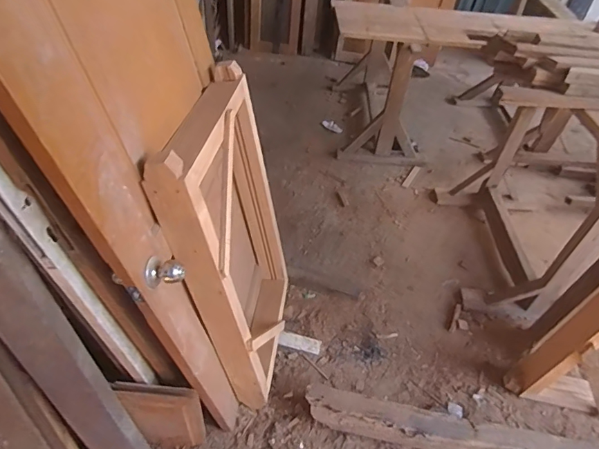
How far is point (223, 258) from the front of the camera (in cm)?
101.5

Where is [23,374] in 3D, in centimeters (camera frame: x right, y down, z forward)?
(-66.0, 36.0, 95.7)

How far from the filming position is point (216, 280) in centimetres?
103.3

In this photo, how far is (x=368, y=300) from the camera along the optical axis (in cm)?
184.8

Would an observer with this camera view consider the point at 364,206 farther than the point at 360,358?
Yes

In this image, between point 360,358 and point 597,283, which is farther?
point 360,358

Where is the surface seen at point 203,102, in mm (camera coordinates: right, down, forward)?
(-268, -338, 1142)

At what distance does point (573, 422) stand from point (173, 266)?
149.8cm

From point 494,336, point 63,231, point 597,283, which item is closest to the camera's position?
point 63,231

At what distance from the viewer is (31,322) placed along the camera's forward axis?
0.872 m

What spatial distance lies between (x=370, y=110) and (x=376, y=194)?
79.4cm

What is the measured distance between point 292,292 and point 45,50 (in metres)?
1.394

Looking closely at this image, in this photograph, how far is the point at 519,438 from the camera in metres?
1.424

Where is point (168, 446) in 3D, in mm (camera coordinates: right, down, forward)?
(-424, 719, 1324)

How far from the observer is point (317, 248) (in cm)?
201.9

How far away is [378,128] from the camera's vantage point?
95.65 inches

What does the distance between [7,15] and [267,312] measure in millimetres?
1305

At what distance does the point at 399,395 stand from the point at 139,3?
4.841 ft

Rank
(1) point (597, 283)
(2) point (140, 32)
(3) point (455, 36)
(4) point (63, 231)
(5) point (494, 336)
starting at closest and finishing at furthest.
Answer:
(4) point (63, 231) < (2) point (140, 32) < (1) point (597, 283) < (5) point (494, 336) < (3) point (455, 36)

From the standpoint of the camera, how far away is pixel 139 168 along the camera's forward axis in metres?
0.844

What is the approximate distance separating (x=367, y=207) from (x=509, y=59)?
0.955 m

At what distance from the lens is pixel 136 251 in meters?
0.828

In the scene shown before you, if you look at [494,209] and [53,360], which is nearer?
[53,360]
